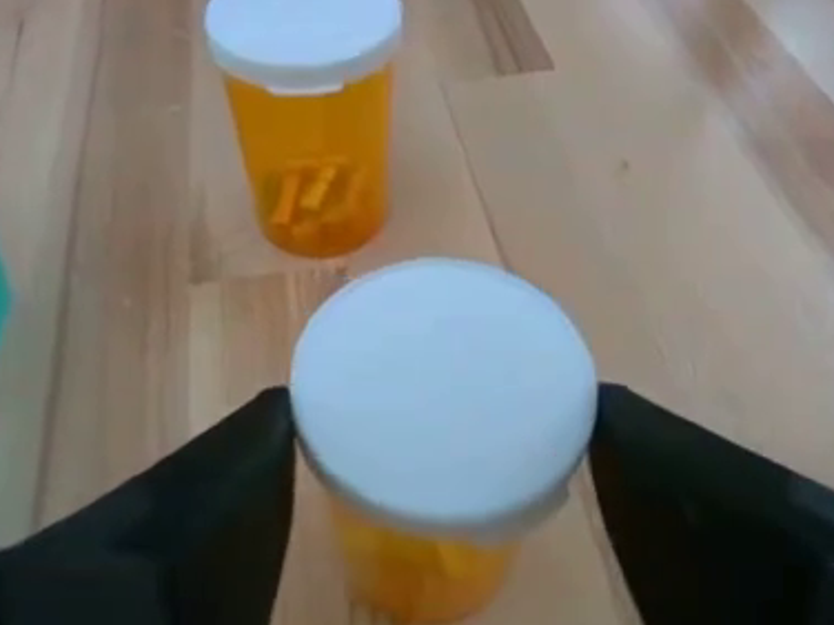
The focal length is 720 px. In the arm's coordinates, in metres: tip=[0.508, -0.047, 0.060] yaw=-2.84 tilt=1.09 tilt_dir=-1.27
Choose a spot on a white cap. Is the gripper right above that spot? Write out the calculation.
White cap: at (440, 366)
Going straight down, the gripper lands at: (451, 422)
Gap right in the picture ≈ -0.002 m
Gap up in the picture ≈ 0.004 m
Picture right, in the arm's axes = (cos(yaw), sin(yaw)) = (cos(-2.84), sin(-2.84)) = (-0.955, -0.297)
Picture up, in the arm's axes = (-sin(yaw), cos(yaw)) = (0.297, -0.955)
Move = gap right × picture right + gap up × picture up = -0.002 × (-0.955, -0.297) + 0.004 × (0.297, -0.955) = (0.003, -0.003) m
Target = tip + move = (0.508, -0.047) + (0.003, -0.003) = (0.511, -0.050) m
Length of the move = √(0.003² + (-0.003)²) = 0.004 m
Lined up (within 0.02 m)? 0.004 < 0.02, so yes
